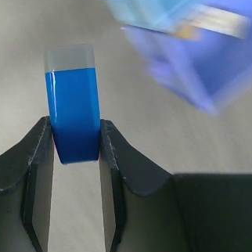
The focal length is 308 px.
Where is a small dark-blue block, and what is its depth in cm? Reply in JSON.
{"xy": [73, 104], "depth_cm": 12.5}
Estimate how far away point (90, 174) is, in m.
0.313
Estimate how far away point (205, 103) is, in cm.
23.1
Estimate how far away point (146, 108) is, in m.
0.305
